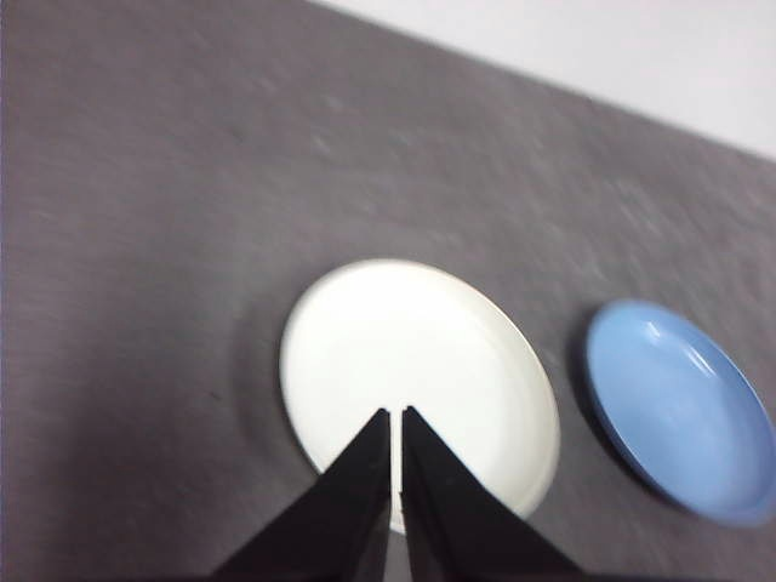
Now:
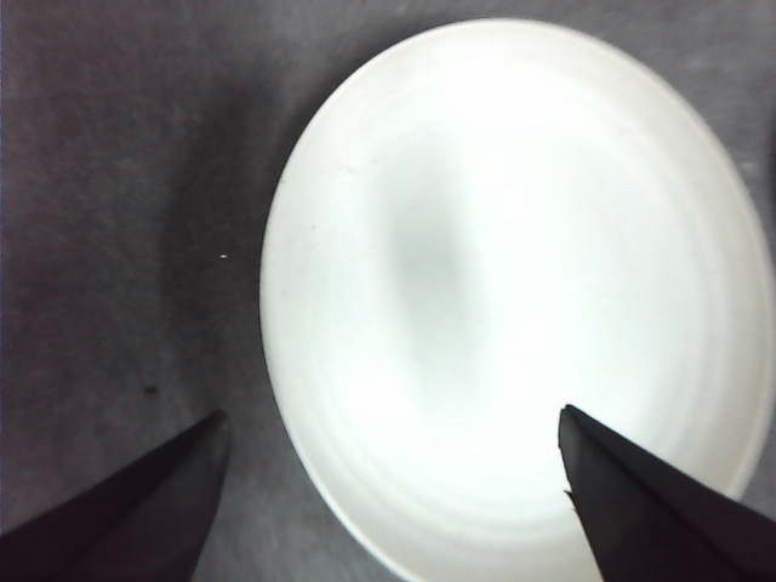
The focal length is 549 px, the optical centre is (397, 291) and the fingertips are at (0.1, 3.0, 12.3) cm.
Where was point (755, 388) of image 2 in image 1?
[544, 453]
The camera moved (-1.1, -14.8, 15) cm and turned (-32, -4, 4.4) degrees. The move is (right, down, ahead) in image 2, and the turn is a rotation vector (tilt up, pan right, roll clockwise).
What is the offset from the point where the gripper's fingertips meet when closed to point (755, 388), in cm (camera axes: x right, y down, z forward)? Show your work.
Match in image 1: (544, 453)
Lens distortion: small
Corrected for the turn = (544, 453) rotated by (32, 4, -4.4) degrees = (587, 125)
Shift in y = 125 - 388 = -263 px
Pixels from centre = 125 - 291 = -166 px
Depth = (focal length · move down - pixels from centre · move ahead) / shift = (549 · (-14.8) - (-166) · 15) / (-263) = (-8125.2 - (-2490)) / (-263) = -5635.2 / (-263) = 21.4 cm
Right of the camera = (x - centre x) · depth / focal length = (755 - 397) · 21.4 / 549 = 14.0 cm
Down from the camera = (y - centre y) · depth / focal length = (388 - 291) · 21.4 / 549 = 3.8 cm
From the fingertips = (right, down, depth) - fingertips = (14.0, 3.8, 21.4) - (0.1, 3.0, 12.3) = (13.9, 0.8, 9.1) cm
Is that point where the fingertips would close? no
